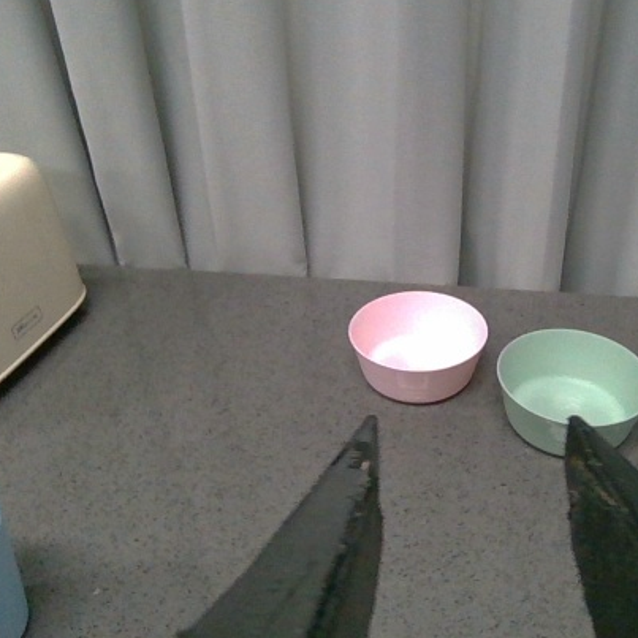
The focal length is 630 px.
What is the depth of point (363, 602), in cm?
8.7
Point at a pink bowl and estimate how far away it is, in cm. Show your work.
Position in the image: (415, 339)
Edges: (353, 347), (483, 347)
Span in the image = 483 − 353 = 130 px
Physical span ≈ 11.3 cm
Depth = focal length × physical span / span in the image = 630 × 11.3 / 130 = 54.8 cm
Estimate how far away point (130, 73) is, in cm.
60.7
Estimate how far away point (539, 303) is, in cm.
67.1
